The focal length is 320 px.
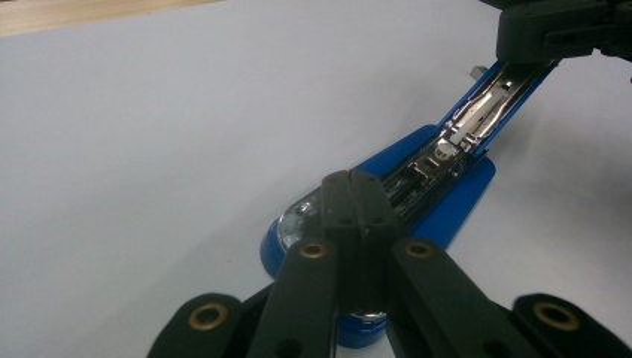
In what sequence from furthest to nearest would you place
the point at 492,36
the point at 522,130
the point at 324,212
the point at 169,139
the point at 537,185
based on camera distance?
the point at 492,36
the point at 522,130
the point at 537,185
the point at 169,139
the point at 324,212

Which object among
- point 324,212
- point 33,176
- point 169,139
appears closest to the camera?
point 324,212

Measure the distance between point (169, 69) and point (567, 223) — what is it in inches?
9.82

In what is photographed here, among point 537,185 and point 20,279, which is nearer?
point 20,279

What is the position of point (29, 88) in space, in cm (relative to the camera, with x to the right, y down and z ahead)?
(-14.9, -4.7, 16.6)

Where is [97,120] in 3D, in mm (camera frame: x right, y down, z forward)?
(-110, -30, 161)

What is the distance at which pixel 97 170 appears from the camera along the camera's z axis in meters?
0.141

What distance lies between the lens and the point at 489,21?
15.53 inches

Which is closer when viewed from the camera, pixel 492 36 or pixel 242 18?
pixel 242 18

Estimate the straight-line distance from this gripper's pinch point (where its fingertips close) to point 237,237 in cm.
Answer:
4.9

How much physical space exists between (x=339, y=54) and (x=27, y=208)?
0.217 metres

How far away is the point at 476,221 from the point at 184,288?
0.456ft

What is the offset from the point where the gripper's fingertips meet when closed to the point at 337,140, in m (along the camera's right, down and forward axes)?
(0.003, -0.029, 0.073)

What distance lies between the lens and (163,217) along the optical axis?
13.3 centimetres

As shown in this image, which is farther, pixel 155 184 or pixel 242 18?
pixel 242 18

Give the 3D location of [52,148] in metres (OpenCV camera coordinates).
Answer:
(-0.119, -0.014, 0.145)

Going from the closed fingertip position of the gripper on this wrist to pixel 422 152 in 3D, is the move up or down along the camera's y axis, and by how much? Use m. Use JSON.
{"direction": "up", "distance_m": 0.020}

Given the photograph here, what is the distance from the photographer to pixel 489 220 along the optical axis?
0.547 ft

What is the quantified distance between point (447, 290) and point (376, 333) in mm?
63

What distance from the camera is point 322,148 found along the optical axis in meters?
0.180

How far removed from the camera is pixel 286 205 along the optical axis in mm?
149

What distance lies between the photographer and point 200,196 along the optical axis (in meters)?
0.143

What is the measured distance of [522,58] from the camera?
0.157m

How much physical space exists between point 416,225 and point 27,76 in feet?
0.696

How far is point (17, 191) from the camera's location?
128 millimetres

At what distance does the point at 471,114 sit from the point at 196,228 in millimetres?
144

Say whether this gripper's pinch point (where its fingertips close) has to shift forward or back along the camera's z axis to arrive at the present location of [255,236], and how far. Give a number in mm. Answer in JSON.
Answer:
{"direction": "forward", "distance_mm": 21}
